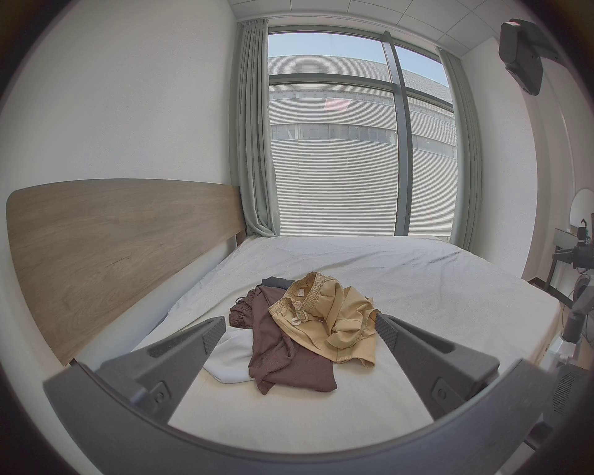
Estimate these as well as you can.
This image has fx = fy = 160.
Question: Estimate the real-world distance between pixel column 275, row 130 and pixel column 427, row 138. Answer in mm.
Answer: ~1619 mm

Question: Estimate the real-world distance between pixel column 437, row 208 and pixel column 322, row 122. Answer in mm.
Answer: ~1551 mm

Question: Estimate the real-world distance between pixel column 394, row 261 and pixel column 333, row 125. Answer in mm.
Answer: ~1353 mm

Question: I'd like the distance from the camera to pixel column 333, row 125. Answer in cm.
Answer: About 135.4 cm from the camera.

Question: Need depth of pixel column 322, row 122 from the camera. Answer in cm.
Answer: About 134.7 cm.

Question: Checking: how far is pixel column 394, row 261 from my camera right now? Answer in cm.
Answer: Roughly 88.2 cm.

